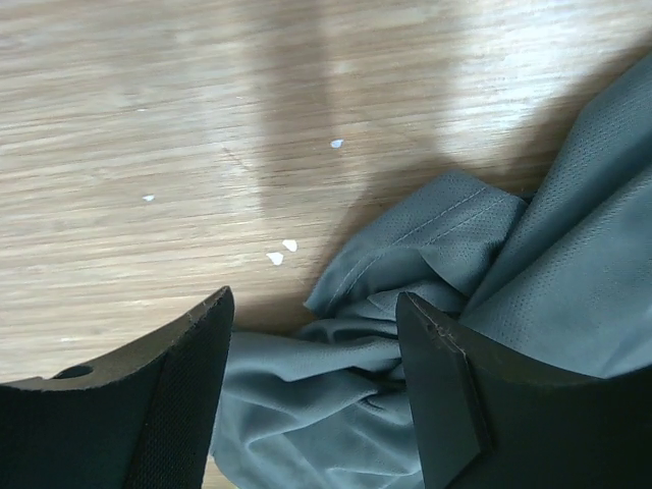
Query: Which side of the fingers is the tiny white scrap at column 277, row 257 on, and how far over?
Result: 1.9 cm to the left
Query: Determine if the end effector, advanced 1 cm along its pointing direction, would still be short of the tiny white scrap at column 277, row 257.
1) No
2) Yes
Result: 2) Yes
